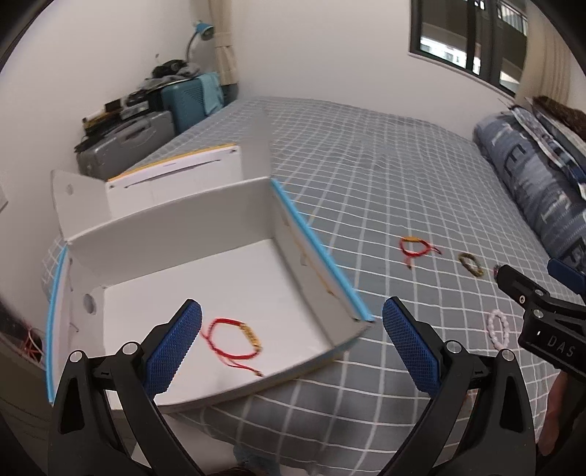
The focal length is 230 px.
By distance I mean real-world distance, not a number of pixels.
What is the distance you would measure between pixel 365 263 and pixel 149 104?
1102 mm

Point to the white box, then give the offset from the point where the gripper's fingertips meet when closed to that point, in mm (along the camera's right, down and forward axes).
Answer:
(176, 234), offset (-165, -43, 163)

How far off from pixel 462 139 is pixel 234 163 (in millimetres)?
1161

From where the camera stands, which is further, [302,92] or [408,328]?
[302,92]

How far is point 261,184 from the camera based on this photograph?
0.984 feet

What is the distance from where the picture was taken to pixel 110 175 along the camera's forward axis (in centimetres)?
60.7

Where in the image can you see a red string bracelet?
(232, 339)

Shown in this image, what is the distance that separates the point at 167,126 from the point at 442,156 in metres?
1.209

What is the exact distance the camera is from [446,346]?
0.062 meters

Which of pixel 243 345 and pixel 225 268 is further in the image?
pixel 225 268

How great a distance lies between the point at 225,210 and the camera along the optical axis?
0.998ft

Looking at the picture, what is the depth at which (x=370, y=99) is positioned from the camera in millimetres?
964

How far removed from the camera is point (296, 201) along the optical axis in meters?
0.472

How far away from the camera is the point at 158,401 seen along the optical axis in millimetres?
186

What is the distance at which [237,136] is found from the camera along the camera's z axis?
791mm

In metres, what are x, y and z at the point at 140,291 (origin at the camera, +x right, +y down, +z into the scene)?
(-0.240, 0.081, 0.292)

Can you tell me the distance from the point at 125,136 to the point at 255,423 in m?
0.967

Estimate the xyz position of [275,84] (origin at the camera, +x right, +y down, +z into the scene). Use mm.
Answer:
(-93, -888, 1060)
